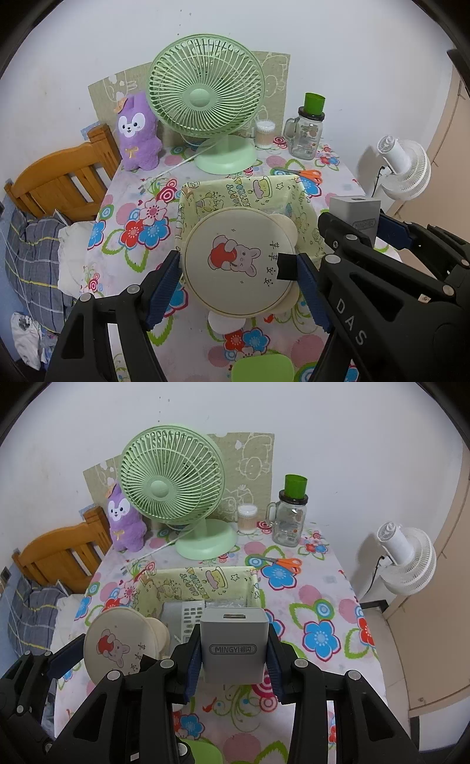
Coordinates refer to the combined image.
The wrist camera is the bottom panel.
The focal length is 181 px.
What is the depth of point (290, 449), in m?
0.383
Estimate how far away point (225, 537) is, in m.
0.469
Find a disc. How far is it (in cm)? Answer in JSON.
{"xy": [117, 646], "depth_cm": 11.0}
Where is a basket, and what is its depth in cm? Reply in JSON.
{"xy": [194, 579], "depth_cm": 30.1}
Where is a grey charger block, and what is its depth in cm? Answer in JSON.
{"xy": [233, 644], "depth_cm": 9.7}
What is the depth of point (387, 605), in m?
1.031
